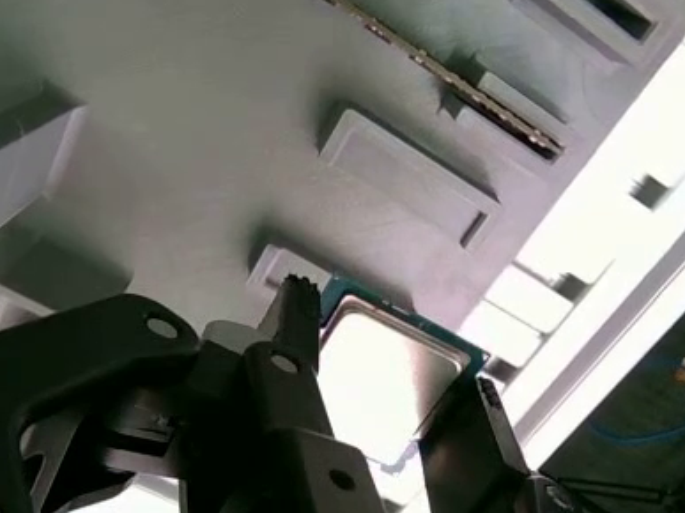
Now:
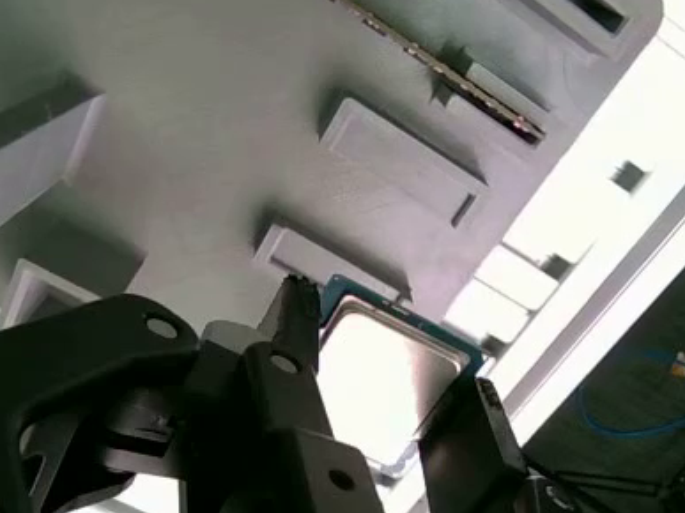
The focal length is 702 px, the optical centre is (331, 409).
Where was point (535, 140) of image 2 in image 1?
[552, 155]
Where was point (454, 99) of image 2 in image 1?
[464, 111]
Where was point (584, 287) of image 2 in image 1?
[601, 310]
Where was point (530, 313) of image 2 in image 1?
[542, 336]
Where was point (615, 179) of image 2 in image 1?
[634, 194]
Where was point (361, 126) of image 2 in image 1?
[364, 140]
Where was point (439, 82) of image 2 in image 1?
[448, 92]
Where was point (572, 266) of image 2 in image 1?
[588, 287]
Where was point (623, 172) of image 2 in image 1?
[644, 187]
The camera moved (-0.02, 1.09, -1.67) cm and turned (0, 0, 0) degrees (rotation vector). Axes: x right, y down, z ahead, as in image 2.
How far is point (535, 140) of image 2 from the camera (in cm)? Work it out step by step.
In image 1: (552, 155)
Lens distortion: small
Corrected for the turn = (552, 155) rotated by (0, 0, 0) degrees = (552, 155)
Disparity in x = 552 − 535 = 17 px
Pixels from centre = 552 − 331 = 221 px
Depth = (focal length × move right − pixels from centre × move ahead) ÷ disparity = (702 × (-0.02) − 221 × (-1.67)) ÷ 17 = (-14.04 − (-369.07)) ÷ 17 = 355.03 ÷ 17 = 20.9 cm
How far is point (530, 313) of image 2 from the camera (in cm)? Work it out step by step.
In image 1: (542, 336)
Lens distortion: small
Corrected for the turn = (542, 336) rotated by (0, 0, 0) degrees = (542, 336)
Disparity in y = 336 − 313 = 23 px
Pixels from centre = 336 − 409 = -73 px
Depth = (focal length × move down − pixels from centre × move ahead) ÷ disparity = (702 × 1.09 − (-73) × (-1.67)) ÷ 23 = (765.18 − 121.91) ÷ 23 = 643.27 ÷ 23 = 28.0 cm
